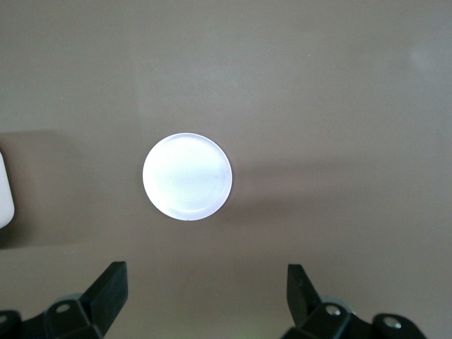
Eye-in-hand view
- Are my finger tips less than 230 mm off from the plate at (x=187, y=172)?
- no
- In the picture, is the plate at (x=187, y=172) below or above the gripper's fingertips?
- above
